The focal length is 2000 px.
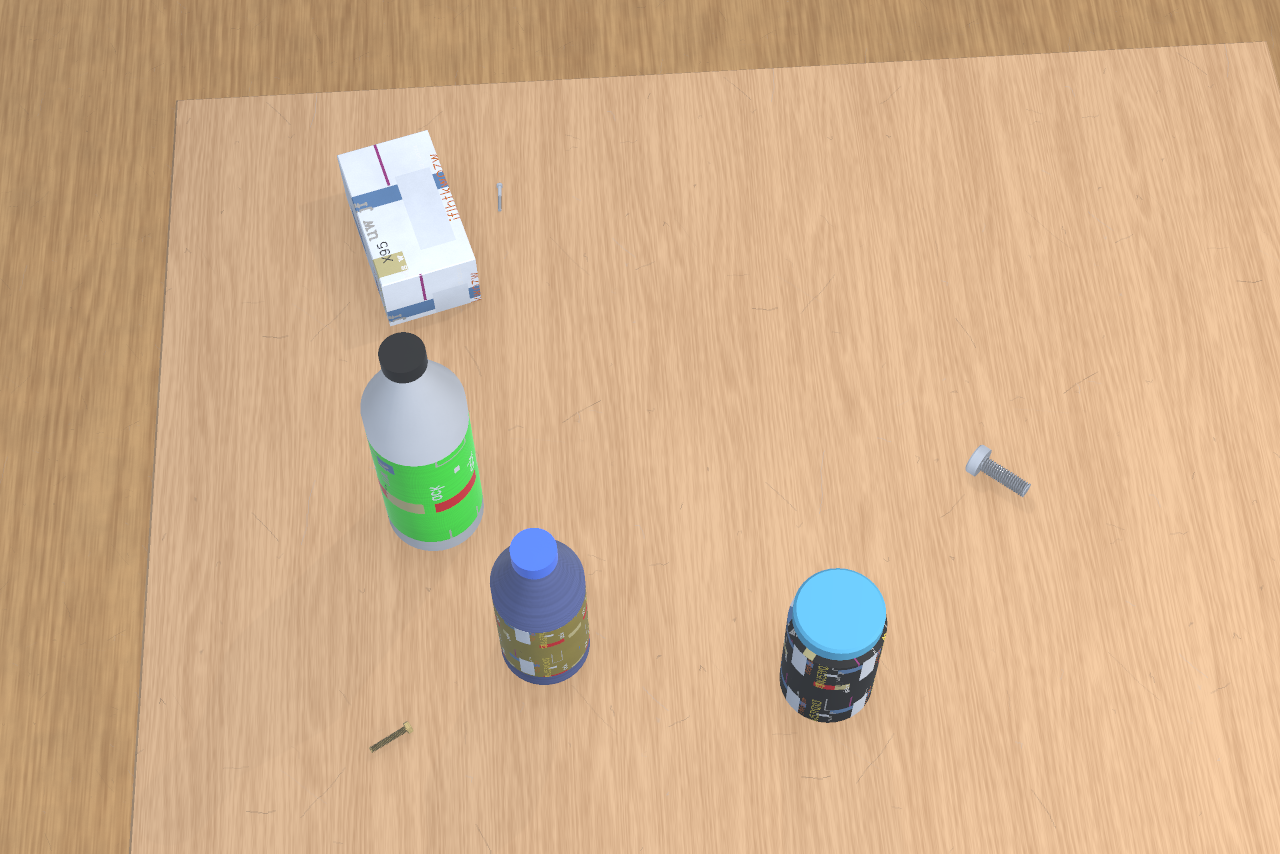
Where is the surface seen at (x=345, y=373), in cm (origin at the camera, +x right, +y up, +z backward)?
(-22.1, 4.0, -150.4)

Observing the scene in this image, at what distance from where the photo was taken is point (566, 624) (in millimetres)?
1305

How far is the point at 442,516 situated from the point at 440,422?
0.113m

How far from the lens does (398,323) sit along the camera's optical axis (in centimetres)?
152.3

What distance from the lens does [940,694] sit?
1376 millimetres

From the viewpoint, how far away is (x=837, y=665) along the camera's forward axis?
50.16 inches

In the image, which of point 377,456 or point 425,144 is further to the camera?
point 425,144

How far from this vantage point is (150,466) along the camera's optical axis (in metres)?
2.471

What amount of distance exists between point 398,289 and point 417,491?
20.0 centimetres

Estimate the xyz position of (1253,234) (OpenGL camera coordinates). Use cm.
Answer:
(47.7, 15.0, -155.7)

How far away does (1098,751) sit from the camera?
135.6 cm

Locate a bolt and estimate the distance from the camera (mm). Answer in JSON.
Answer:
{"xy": [392, 736], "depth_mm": 1359}

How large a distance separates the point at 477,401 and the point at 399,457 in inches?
7.45

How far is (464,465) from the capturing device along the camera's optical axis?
4.440 ft

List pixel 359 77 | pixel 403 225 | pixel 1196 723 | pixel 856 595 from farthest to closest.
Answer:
pixel 359 77
pixel 403 225
pixel 1196 723
pixel 856 595

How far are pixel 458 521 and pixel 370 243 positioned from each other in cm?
23.2

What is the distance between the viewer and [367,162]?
1.527 metres

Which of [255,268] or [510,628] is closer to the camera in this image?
[510,628]
